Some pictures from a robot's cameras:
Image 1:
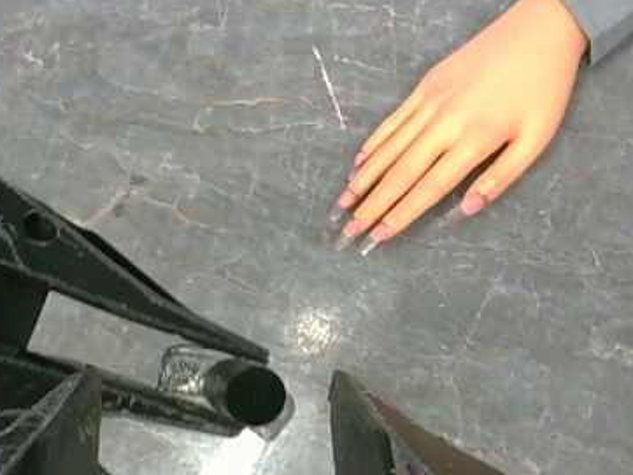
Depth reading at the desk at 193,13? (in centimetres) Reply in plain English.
Seen from the camera, the desk at 193,13 lies at a depth of 53.4 centimetres.
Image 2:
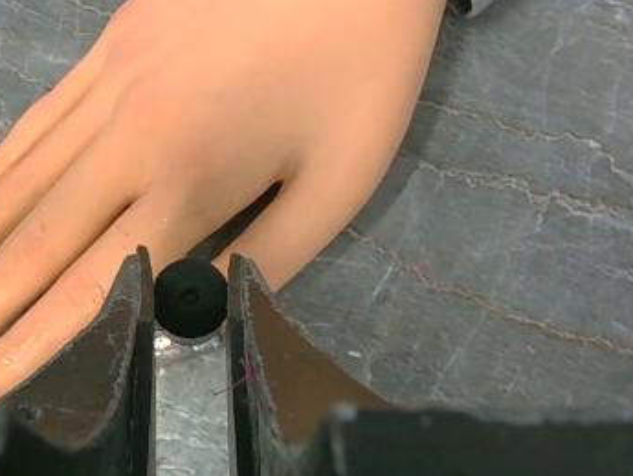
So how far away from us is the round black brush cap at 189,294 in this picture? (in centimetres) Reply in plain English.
Measured from the camera, the round black brush cap at 189,294 is 12.8 centimetres away.
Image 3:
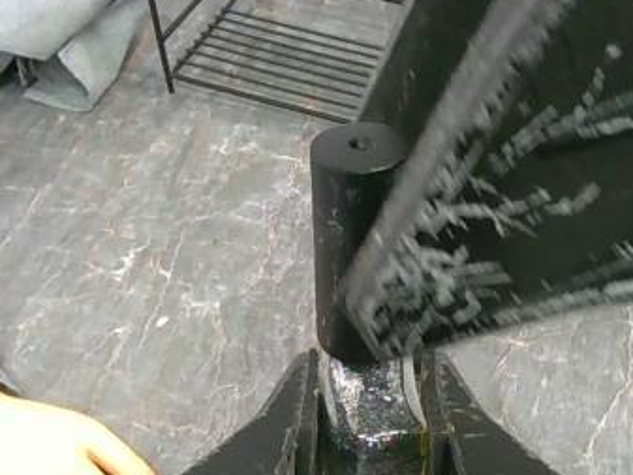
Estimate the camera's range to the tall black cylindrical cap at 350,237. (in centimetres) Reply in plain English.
From the look of it, the tall black cylindrical cap at 350,237 is 10.3 centimetres from the camera.
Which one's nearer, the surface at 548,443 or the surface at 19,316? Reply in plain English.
Measured from the camera, the closer of the surface at 548,443 and the surface at 19,316 is the surface at 548,443.
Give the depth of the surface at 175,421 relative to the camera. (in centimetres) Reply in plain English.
Along the camera's viewing axis, the surface at 175,421 is 44.0 centimetres out.
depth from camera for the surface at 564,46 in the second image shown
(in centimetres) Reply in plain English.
The camera sees the surface at 564,46 in the second image shown at a depth of 19.8 centimetres.
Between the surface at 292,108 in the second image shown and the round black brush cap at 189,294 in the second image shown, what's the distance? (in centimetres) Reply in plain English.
Between the surface at 292,108 in the second image shown and the round black brush cap at 189,294 in the second image shown, the distance is 6.1 centimetres.
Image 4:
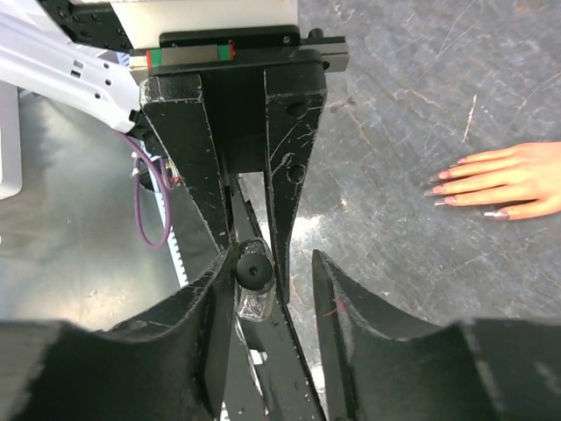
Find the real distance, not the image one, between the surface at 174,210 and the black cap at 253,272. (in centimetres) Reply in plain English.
Measured in 3D, the distance from the surface at 174,210 to the black cap at 253,272 is 38.6 centimetres.
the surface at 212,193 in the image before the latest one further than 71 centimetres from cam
No.
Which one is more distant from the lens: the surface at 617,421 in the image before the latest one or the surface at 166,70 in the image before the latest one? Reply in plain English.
Between the surface at 617,421 in the image before the latest one and the surface at 166,70 in the image before the latest one, the greater distance from the camera belongs to the surface at 166,70 in the image before the latest one.
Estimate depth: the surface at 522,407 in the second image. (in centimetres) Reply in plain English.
The z-distance from the camera to the surface at 522,407 in the second image is 18.6 centimetres.
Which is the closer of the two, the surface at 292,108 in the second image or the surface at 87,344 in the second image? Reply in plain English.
Of the surface at 292,108 in the second image and the surface at 87,344 in the second image, the lower depth value goes to the surface at 87,344 in the second image.
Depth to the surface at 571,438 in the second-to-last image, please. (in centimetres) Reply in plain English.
Measured from the camera, the surface at 571,438 in the second-to-last image is 42.1 centimetres away.
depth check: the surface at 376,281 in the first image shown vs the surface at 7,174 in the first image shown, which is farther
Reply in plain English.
Comparing the surface at 376,281 in the first image shown with the surface at 7,174 in the first image shown, the object at greater depth is the surface at 7,174 in the first image shown.
